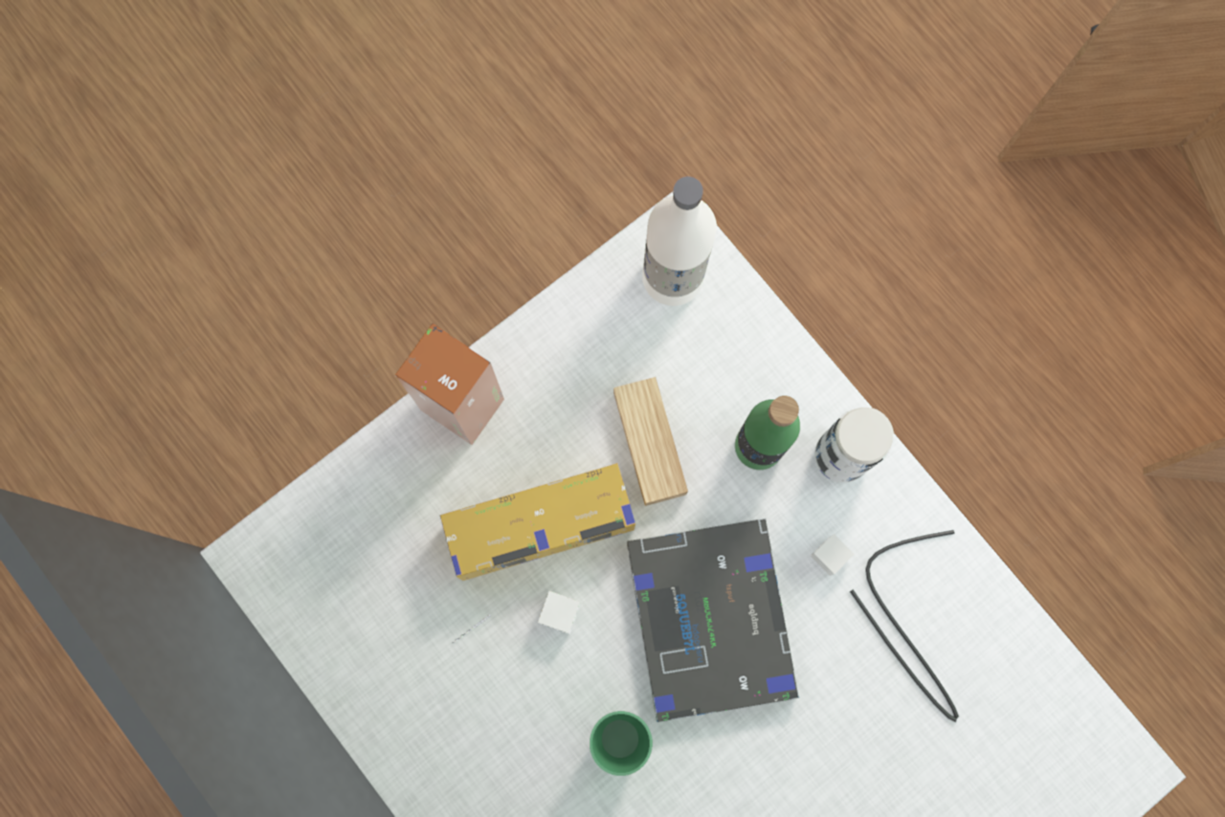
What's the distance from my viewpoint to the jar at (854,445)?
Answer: About 1.45 m.
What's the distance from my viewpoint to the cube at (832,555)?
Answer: About 1.54 m.
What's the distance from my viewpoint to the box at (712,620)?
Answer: About 1.53 m.
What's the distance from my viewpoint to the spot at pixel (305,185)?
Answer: About 2.64 m.
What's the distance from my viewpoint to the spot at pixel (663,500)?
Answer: About 1.58 m.
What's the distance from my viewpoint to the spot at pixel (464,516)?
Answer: About 1.51 m.
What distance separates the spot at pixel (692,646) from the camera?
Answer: That's 1.52 m.
